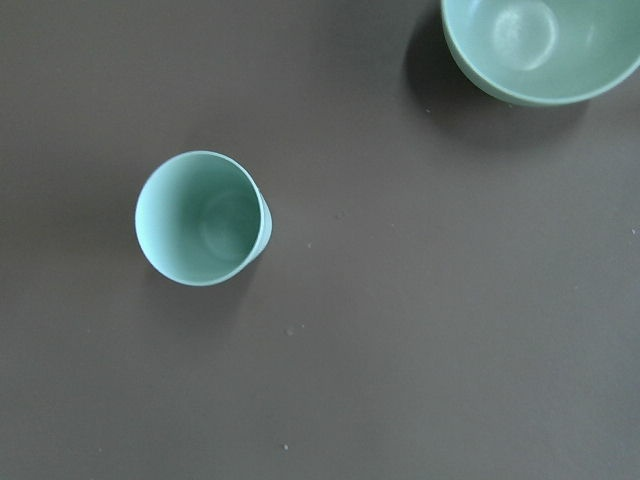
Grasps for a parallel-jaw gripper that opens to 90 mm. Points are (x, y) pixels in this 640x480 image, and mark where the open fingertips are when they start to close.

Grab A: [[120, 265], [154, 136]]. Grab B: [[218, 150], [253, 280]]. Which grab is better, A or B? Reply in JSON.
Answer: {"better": "B", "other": "slips"}

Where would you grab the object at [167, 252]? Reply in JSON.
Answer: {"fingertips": [[215, 288], [222, 153]]}

